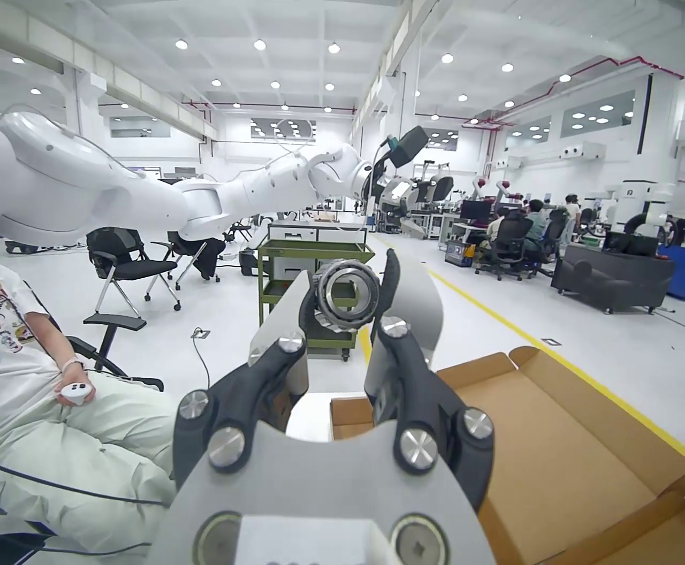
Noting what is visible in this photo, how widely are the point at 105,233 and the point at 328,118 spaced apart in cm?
579.1

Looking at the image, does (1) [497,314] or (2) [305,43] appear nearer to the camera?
(1) [497,314]

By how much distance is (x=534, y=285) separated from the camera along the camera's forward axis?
129.60 inches

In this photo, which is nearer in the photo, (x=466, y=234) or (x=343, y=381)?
(x=343, y=381)

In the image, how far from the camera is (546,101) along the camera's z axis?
200.18 inches

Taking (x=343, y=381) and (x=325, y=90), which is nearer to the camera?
(x=343, y=381)

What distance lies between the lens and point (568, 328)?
2.226 metres

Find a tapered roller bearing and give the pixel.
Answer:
[344, 297]

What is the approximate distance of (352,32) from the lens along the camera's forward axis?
4078 millimetres

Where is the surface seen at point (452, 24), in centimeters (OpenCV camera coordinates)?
(173.3, -363.7, 349.3)

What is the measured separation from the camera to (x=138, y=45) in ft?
13.473

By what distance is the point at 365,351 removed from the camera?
183.7 cm

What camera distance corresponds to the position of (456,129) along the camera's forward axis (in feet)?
18.951

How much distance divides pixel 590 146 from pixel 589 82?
121.7cm

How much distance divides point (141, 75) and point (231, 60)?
6.697 ft

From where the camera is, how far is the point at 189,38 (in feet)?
13.479

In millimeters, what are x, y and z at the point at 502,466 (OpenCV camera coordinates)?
(265, 311, 378)

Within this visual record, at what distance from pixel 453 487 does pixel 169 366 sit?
1.948 m
